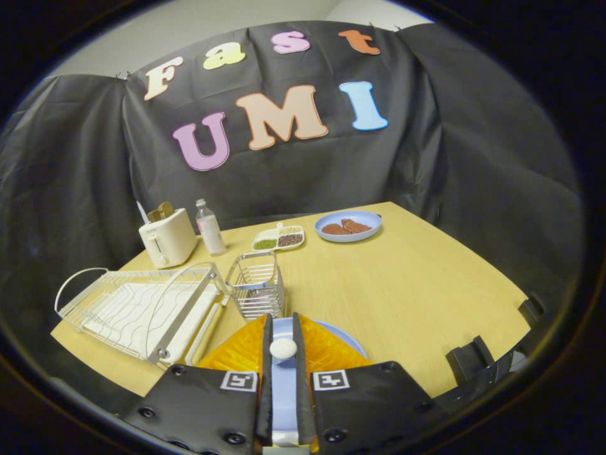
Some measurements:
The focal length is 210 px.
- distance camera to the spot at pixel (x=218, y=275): 15 in
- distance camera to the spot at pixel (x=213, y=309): 13 in
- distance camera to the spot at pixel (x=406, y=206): 36 in
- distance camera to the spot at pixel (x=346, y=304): 13 in
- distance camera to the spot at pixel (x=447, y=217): 35 in
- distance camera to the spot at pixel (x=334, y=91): 30 in
